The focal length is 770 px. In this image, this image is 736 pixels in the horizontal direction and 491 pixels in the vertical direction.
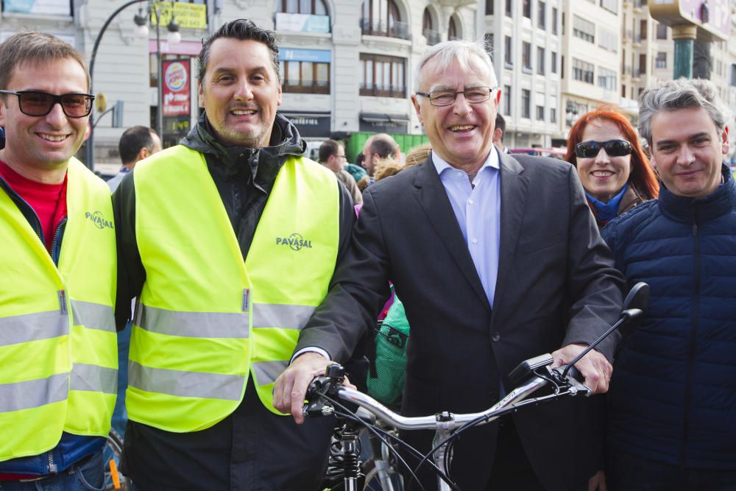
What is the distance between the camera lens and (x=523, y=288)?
9.60 ft

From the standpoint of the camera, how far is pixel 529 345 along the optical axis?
2930mm

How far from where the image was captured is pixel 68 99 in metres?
2.91

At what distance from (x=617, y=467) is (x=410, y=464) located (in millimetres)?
870

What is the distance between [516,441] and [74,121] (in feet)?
6.85

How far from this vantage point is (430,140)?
3.25 m

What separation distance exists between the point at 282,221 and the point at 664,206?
5.13 feet

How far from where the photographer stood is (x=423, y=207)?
10.1 ft

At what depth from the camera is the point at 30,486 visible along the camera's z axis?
2656 millimetres

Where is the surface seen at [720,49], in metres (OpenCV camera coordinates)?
(29.63, -16.47, 65.19)

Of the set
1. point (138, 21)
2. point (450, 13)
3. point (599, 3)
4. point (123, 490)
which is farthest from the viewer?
point (599, 3)

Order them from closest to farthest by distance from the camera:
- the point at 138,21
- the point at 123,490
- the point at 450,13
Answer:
the point at 123,490 → the point at 138,21 → the point at 450,13

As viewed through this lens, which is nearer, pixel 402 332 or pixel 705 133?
pixel 705 133

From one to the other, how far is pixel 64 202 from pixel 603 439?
2364mm

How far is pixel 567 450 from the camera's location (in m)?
2.97

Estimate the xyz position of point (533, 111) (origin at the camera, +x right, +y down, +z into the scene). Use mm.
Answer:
(10615, -8606, 49781)

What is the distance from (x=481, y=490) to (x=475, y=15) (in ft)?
150

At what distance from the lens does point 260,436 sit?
9.43ft

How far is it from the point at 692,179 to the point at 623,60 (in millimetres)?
65079

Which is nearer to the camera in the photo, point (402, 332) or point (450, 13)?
point (402, 332)

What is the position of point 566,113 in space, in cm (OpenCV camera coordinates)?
(1378, -915, 5384)

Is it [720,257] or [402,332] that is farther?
[402,332]

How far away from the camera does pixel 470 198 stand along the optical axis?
3.11m
